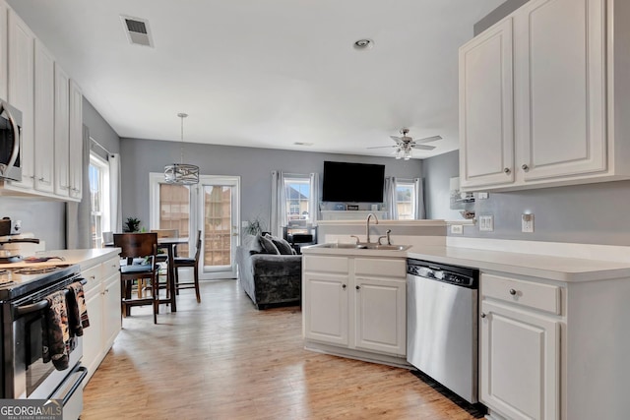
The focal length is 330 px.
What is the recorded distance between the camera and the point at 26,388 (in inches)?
56.7

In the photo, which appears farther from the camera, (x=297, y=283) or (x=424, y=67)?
(x=297, y=283)

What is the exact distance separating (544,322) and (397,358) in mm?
1315

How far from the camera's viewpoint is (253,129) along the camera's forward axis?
546cm

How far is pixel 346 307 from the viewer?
8.98 feet

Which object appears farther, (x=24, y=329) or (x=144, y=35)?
(x=144, y=35)

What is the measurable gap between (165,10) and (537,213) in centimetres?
287

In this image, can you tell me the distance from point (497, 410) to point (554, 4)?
7.27 ft

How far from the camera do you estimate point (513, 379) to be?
1720 mm

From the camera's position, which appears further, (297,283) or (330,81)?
(297,283)

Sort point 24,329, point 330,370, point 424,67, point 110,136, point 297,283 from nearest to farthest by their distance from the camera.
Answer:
point 24,329 < point 330,370 < point 424,67 < point 297,283 < point 110,136

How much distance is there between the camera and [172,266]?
418cm

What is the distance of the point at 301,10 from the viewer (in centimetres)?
232

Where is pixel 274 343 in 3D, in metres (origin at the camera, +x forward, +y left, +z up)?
(3.12, 0.38, -1.25)

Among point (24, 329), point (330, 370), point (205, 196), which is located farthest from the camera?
point (205, 196)

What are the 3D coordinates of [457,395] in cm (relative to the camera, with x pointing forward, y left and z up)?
(221, -94, -123)

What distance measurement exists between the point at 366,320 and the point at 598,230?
5.25 feet

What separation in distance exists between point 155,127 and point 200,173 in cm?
129

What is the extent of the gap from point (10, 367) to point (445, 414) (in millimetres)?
2195

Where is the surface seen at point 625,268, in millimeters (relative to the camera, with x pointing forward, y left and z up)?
(1591, -1475, -276)

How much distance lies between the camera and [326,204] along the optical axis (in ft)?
24.3

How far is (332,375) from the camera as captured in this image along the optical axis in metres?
2.51

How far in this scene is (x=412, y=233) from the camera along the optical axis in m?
3.12
